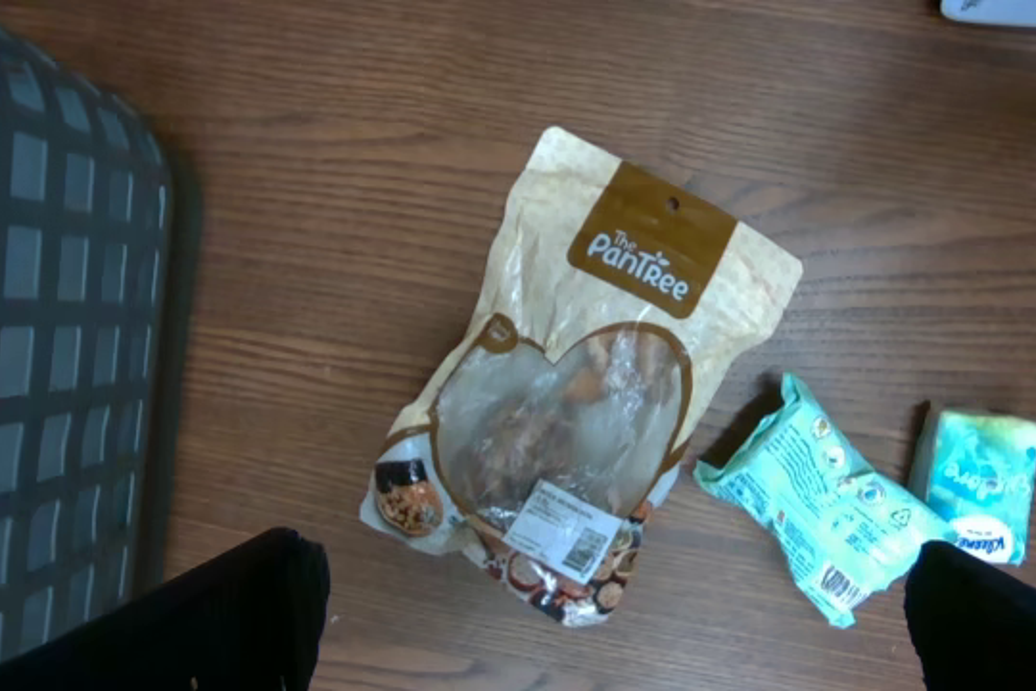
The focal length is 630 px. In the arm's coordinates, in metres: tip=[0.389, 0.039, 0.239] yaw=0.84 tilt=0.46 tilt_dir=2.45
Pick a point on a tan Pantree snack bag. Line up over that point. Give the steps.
Tan Pantree snack bag: pixel (639, 286)
Spot straight below the gripper: (616, 415)
Error right in the image ≈ 0.011 m
Error up in the image ≈ 0.064 m
Image right, in the arm's axes = (cos(yaw), sin(yaw)) = (cos(0.84), sin(0.84)) = (0.667, 0.745)
Image up, in the arm's axes = (-sin(yaw), cos(yaw)) = (-0.745, 0.667)
Move = error right * image right + error up * image up = 0.011 * (0.667, 0.745) + 0.064 * (-0.745, 0.667) = (-0.040, 0.051) m
New position = tip + move = (0.389, 0.039) + (-0.040, 0.051) = (0.349, 0.090) m
Length of the move = sqrt((-0.040)^2 + 0.051^2) = 0.065 m
Already lined up (within 0.02 m)? 0.065 >= 0.02, so no
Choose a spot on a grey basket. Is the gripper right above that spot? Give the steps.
Grey basket: pixel (81, 171)
Spot straight below the gripper: (616, 415)
Error right in the image ≈ -0.214 m
Error up in the image ≈ 0.102 m
Image right, in the arm's axes = (cos(yaw), sin(yaw)) = (cos(0.84), sin(0.84)) = (0.667, 0.745)
Image up, in the arm's axes = (-sin(yaw), cos(yaw)) = (-0.745, 0.667)
Move = error right * image right + error up * image up = -0.214 * (0.667, 0.745) + 0.102 * (-0.745, 0.667) = (-0.219, -0.091) m
New position = tip + move = (0.389, 0.039) + (-0.219, -0.091) = (0.170, -0.052) m
Length of the move = sqrt((-0.219)^2 + (-0.091)^2) = 0.237 m
Lined up (within 0.02 m)? 0.237 >= 0.02, so no
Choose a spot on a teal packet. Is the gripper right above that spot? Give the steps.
Teal packet: pixel (848, 521)
Spot straight below the gripper: (616, 415)
Error right in the image ≈ 0.117 m
Error up in the image ≈ -0.051 m
Image right, in the arm's axes = (cos(yaw), sin(yaw)) = (cos(0.84), sin(0.84)) = (0.667, 0.745)
Image up, in the arm's axes = (-sin(yaw), cos(yaw)) = (-0.745, 0.667)
Move = error right * image right + error up * image up = 0.117 * (0.667, 0.745) + (-0.051) * (-0.745, 0.667) = (0.116, 0.053) m
New position = tip + move = (0.389, 0.039) + (0.116, 0.053) = (0.505, 0.092) m
Length of the move = sqrt(0.116^2 + 0.053^2) = 0.128 m
Lined up (within 0.02 m)? 0.128 >= 0.02, so no
